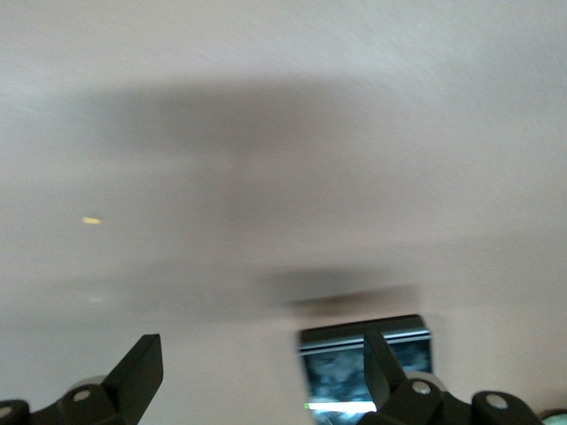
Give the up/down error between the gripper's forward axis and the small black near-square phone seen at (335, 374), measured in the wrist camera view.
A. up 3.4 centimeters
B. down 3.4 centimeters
B
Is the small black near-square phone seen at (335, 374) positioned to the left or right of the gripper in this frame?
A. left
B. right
B
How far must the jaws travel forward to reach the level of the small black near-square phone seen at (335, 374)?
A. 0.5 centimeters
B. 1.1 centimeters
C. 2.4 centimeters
C
